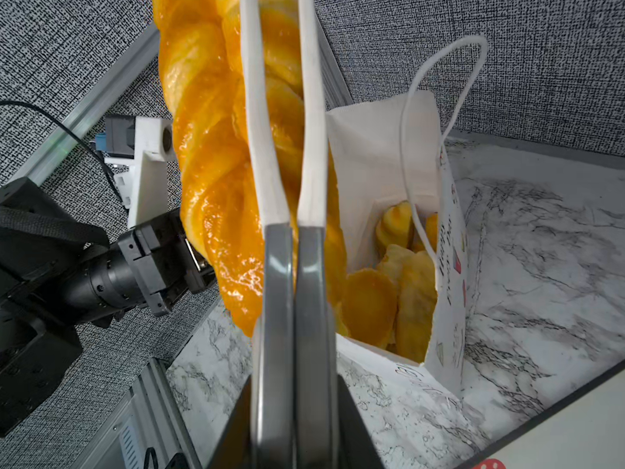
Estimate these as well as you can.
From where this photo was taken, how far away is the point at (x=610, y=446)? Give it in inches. ~12.0 in
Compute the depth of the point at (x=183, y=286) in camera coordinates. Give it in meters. ~0.238 m
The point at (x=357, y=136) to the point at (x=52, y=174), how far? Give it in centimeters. ~46.6 cm
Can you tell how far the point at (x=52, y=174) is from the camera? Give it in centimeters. ~43.1 cm
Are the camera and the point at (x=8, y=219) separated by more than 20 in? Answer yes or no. No
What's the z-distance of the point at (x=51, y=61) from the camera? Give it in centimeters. ~38.6 cm
